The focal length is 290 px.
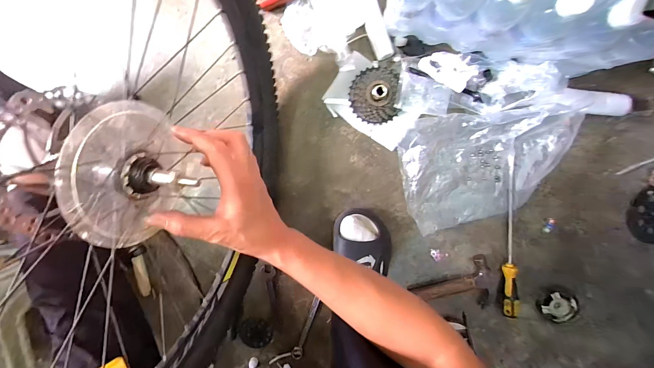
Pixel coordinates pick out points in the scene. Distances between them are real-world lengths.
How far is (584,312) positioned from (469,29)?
2.156 feet

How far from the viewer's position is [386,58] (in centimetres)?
54.7

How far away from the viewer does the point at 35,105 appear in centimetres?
25.6

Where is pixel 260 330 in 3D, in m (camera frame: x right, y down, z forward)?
(-0.153, 0.336, 0.675)

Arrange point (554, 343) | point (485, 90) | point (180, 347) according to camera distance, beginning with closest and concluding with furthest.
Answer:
point (180, 347) → point (485, 90) → point (554, 343)

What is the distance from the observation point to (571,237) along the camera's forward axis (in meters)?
0.619

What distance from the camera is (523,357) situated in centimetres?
67.9

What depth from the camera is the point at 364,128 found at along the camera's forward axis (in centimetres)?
58.3

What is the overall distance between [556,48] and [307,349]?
2.385ft

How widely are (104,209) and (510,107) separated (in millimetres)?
599

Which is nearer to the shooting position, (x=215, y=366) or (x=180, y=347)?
(x=180, y=347)

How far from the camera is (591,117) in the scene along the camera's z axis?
0.562 metres

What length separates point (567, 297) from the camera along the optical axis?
60.7cm

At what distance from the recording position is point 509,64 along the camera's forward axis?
0.524 m

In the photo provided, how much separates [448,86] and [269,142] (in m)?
0.351

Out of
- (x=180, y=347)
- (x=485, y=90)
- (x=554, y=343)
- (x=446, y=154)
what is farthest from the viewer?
(x=554, y=343)

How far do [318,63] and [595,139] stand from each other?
1.710 feet

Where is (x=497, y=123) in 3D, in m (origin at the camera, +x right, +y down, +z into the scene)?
(0.307, -0.110, 0.529)

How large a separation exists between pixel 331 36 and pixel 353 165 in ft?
0.820

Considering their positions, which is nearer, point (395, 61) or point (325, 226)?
point (395, 61)

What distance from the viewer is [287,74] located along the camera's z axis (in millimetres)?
585

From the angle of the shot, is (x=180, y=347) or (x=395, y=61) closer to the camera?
(x=180, y=347)

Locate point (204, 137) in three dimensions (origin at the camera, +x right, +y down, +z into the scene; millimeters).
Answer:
(-126, -48, 303)
